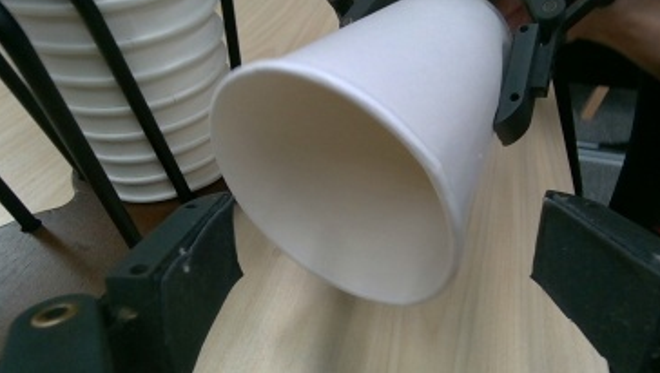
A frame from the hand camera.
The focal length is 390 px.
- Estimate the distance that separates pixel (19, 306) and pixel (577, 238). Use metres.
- approximately 0.204 m
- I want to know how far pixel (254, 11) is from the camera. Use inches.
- approximately 16.0 in
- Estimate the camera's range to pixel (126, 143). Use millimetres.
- approximately 181 mm
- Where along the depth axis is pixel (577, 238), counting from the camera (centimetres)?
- approximately 6.8 cm
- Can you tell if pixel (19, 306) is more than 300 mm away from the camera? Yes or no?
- no
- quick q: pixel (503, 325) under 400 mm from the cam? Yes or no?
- yes
